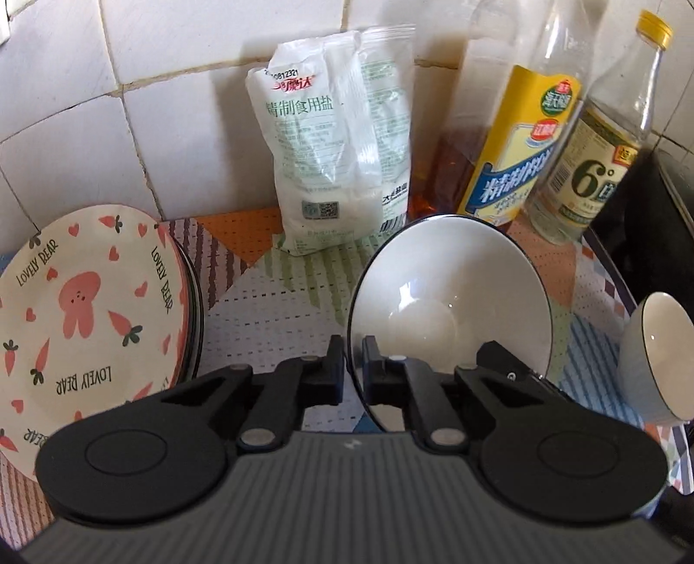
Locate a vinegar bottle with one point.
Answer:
(607, 143)

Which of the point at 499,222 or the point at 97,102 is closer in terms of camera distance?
the point at 97,102

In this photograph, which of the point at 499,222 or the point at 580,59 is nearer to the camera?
the point at 580,59

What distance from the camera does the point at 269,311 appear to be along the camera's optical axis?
0.214 m

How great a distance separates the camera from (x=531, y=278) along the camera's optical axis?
0.534ft

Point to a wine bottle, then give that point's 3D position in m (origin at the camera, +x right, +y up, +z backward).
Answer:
(521,148), at (0.106, 0.073, -0.170)

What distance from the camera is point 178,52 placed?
146 millimetres

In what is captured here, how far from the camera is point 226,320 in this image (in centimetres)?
20.7

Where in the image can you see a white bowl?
(451, 313)

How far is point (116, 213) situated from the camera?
194 millimetres

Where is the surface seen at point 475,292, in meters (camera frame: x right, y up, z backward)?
(0.076, -0.015, -0.182)

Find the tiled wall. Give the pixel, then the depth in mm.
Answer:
[130,109], 165 mm

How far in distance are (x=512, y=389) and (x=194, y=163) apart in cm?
24.5

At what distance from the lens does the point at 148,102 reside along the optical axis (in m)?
0.167

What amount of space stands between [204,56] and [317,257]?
166mm

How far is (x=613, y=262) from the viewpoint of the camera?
28.0 centimetres

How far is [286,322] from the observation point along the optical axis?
0.691 ft

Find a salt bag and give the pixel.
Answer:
(334, 152)

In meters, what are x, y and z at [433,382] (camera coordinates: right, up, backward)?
(0.023, -0.032, -0.083)

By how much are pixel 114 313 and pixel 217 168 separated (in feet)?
0.438

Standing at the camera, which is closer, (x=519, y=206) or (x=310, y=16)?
(x=310, y=16)

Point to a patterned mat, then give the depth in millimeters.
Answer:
(269, 313), 214 millimeters

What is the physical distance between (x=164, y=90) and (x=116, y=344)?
16.8cm
